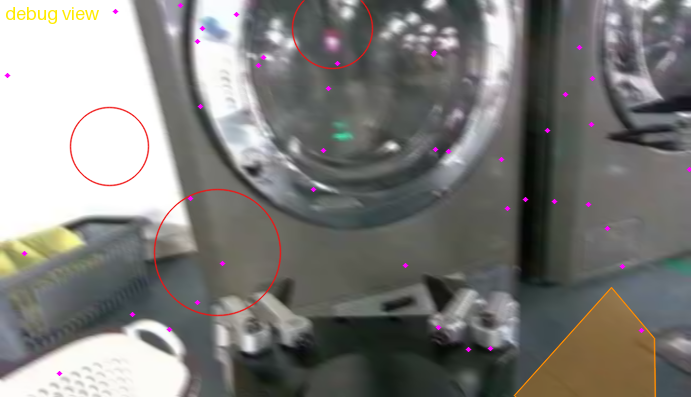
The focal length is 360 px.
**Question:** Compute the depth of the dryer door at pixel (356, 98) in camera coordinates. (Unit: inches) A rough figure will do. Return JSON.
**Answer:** {"estimate_in": 25}

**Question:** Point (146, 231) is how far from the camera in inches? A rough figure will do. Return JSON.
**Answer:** {"estimate_in": 54}

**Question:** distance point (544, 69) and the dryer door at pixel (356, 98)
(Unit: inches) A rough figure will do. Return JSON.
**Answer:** {"estimate_in": 16}

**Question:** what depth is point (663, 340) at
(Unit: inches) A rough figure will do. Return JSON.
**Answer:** {"estimate_in": 26}

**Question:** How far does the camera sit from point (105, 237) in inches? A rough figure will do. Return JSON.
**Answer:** {"estimate_in": 40}

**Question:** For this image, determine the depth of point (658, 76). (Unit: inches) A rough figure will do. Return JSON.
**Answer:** {"estimate_in": 30}

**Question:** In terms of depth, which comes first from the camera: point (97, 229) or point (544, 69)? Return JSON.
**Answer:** {"estimate": "point (544, 69)"}

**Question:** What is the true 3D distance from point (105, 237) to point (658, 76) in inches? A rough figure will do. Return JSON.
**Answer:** {"estimate_in": 57}

